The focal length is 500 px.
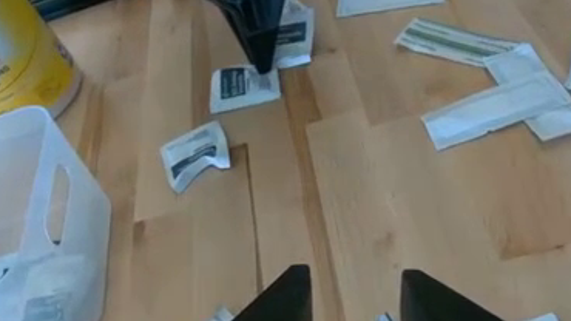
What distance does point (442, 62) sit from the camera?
365 mm

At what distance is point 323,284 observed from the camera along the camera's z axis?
27.9 centimetres

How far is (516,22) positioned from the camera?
37.0 cm

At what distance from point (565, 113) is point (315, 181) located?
6.37 inches

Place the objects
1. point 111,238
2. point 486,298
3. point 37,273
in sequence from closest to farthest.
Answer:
point 486,298 < point 37,273 < point 111,238

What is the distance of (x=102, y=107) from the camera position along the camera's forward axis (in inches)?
17.84

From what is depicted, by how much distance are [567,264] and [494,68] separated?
155 millimetres

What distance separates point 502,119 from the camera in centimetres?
31.5

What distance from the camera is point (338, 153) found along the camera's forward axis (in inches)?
13.34

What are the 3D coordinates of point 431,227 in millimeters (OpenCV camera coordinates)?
(84, 39, 282)

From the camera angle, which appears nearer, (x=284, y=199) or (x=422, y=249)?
(x=422, y=249)

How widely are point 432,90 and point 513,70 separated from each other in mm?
55

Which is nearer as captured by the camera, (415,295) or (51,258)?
(415,295)

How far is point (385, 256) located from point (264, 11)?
210 millimetres

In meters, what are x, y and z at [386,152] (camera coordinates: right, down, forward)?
(0.067, -0.005, 0.327)

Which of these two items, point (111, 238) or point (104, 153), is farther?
point (104, 153)

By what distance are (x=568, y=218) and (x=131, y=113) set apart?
34.0 centimetres

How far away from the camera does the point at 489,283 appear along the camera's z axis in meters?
0.25

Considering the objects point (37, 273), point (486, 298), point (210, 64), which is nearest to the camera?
point (486, 298)

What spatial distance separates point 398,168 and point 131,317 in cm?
18.9

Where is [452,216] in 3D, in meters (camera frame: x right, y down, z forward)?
(0.097, 0.033, 0.282)

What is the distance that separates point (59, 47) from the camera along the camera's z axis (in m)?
0.47

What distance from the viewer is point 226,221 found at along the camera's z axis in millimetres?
329
